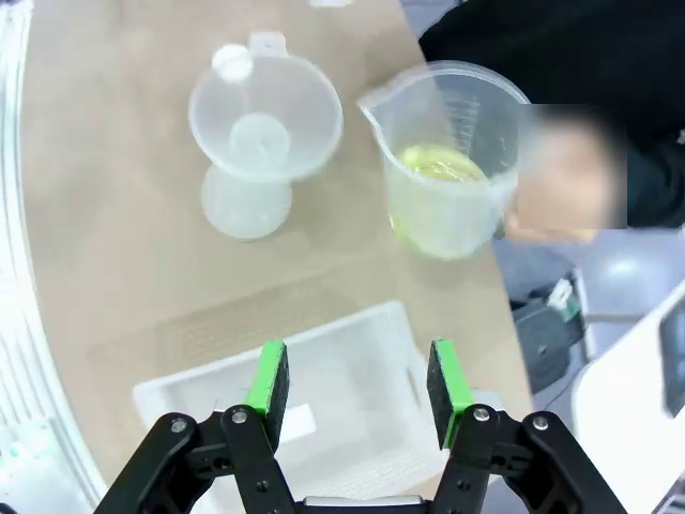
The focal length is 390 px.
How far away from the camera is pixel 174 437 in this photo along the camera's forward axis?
88 millimetres

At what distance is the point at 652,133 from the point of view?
14.28 inches

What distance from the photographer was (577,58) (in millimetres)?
380

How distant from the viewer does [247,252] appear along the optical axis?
43.7 cm

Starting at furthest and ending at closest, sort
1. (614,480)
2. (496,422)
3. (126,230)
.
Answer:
(614,480) → (126,230) → (496,422)

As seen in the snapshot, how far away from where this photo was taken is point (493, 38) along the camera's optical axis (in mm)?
461

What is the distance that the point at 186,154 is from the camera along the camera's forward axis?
425mm

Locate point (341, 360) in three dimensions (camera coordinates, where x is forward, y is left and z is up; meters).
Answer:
(0.455, 0.002, -0.117)

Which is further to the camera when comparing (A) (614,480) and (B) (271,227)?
(A) (614,480)

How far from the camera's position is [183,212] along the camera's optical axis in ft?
1.375

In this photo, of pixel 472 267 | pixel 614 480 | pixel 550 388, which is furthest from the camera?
pixel 550 388

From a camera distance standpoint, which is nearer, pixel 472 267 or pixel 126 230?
pixel 126 230

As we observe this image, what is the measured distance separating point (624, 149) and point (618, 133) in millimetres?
28

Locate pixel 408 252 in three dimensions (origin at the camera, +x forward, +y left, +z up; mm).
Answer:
(497, -83, 13)

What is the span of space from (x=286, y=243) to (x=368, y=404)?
0.221 meters

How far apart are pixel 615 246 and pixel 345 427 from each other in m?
2.205

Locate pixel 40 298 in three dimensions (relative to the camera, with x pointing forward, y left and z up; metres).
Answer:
(0.355, 0.356, -0.042)

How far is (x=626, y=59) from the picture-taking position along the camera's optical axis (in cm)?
32.9

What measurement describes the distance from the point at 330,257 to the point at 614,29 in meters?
0.461

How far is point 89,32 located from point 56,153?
0.190m

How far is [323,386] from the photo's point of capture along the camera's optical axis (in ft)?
1.462

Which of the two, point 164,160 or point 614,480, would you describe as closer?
point 164,160

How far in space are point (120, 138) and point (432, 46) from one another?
49.9 cm
